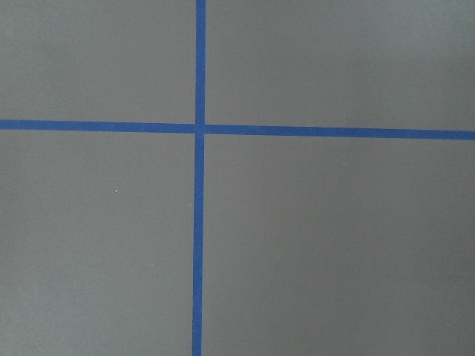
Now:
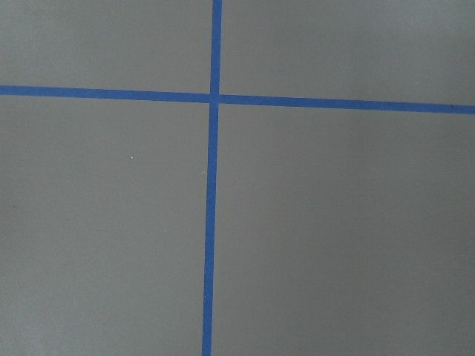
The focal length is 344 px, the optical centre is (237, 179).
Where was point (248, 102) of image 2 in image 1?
[235, 132]
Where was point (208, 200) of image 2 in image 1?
[195, 234]
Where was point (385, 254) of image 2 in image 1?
[379, 286]
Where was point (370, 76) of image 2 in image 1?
[362, 103]
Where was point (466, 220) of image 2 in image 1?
[462, 250]
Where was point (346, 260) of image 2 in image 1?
[339, 293]
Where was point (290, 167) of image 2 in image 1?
[280, 199]
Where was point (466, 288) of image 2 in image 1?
[462, 318]
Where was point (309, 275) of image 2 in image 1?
[301, 309]
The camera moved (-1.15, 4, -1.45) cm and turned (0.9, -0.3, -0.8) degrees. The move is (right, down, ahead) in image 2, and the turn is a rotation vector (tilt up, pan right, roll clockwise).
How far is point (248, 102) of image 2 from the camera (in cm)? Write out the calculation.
Match in image 1: (235, 132)
Lens distortion: small
Corrected for the turn = (235, 132) rotated by (-0.9, 0.3, 0.8) degrees = (237, 137)
Shift in y = 137 - 102 = 35 px
Pixels from centre = 137 - 179 = -42 px
Depth = (focal length * move down - pixels from centre * move ahead) / shift = (344 * 4 - (-42) * (-1.45)) / 35 = (1376 - 60.9) / 35 = 1315.1 / 35 = 37.6 cm
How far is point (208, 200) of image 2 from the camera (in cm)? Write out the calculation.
Match in image 1: (195, 234)
Lens distortion: small
Corrected for the turn = (195, 234) rotated by (-0.9, 0.3, 0.8) degrees = (196, 239)
Shift in y = 239 - 200 = 39 px
Pixels from centre = 239 - 179 = 60 px
Depth = (focal length * move down - pixels from centre * move ahead) / shift = (344 * 4 - 60 * (-1.45)) / 39 = (1376 - (-87)) / 39 = 1463 / 39 = 37.5 cm
